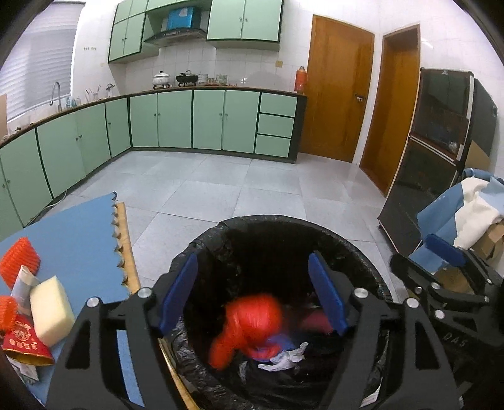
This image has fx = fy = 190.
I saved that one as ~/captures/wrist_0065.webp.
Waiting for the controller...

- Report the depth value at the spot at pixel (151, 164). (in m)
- 1.79 m
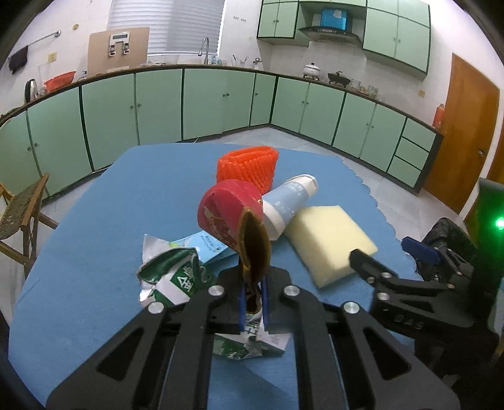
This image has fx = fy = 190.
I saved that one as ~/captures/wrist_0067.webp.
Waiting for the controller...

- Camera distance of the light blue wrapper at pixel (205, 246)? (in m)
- 0.19 m
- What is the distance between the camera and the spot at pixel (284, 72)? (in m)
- 2.50 m
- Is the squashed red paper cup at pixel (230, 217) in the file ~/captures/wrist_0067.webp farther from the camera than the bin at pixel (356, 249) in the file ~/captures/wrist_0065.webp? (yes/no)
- no
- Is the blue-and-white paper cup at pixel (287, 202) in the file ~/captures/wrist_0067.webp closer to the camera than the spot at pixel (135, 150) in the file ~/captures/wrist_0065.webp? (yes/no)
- yes
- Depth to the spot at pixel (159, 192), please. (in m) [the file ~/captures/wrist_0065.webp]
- 1.36 m
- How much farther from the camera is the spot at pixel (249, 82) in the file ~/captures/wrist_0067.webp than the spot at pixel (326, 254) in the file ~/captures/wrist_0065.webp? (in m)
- 1.51 m
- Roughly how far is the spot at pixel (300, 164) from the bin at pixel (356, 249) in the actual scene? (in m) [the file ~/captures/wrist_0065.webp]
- 1.91 m
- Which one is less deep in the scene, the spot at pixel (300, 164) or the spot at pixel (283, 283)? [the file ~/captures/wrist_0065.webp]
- the spot at pixel (283, 283)
